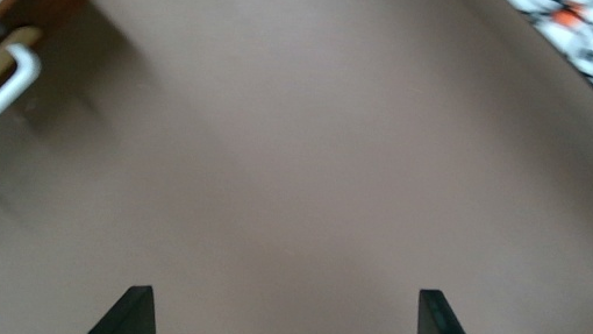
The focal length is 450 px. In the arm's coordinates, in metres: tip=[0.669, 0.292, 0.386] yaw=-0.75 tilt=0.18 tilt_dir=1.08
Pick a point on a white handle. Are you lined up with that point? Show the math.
White handle: pixel (29, 65)
Going straight down, the gripper lands at: (324, 203)
Error right in the picture: about -0.269 m
Error up in the picture: about 0.144 m
Picture right, in the arm's axes = (cos(yaw), sin(yaw)) = (cos(-0.75), sin(-0.75)) = (0.732, -0.682)
Picture up, in the arm's axes = (-sin(yaw), cos(yaw)) = (0.682, 0.732)
Move = error right * picture right + error up * picture up = -0.269 * (0.732, -0.682) + 0.144 * (0.682, 0.732) = (-0.099, 0.289) m
Goal = tip + move = (0.669, 0.292) + (-0.099, 0.289) = (0.570, 0.581) m
Distance to move = sqrt((-0.099)^2 + 0.289^2) = 0.305 m
Lined up (within 0.02 m)? 0.305 >= 0.02, so no
